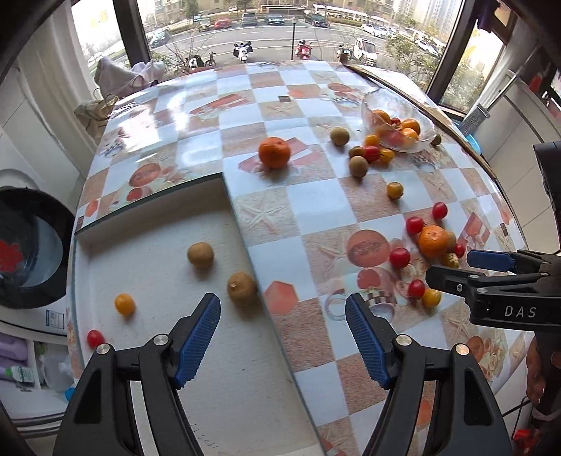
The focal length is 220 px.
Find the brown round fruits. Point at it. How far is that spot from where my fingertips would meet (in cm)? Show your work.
Where the fingertips would meet: pixel (282, 296), depth: about 13.1 cm
Brown round fruits: pixel (200, 254), depth: about 18.2 cm
Forward = object depth - fingertip depth = 18.2 - 13.1 = 5.1 cm
Right of the fingertips: about -7.3 cm
Down from the fingertips: about -2.1 cm
Distance = sqrt(forward^2 + right^2 + down^2) = sqrt(5.1^2 + (-7.3)^2 + (-2.1)^2) = 9.1 cm
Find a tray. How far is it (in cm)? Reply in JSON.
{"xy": [200, 383], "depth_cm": 15.3}
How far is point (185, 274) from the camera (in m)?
0.194
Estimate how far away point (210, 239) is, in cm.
21.1
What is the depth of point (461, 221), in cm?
23.6
